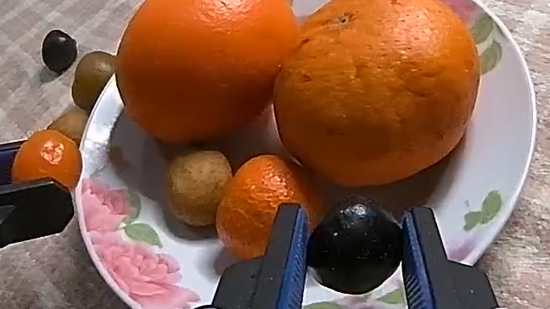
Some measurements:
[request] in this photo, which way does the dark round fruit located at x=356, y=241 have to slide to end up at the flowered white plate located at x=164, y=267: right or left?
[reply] left
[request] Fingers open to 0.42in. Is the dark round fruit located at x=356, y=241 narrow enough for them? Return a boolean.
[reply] false
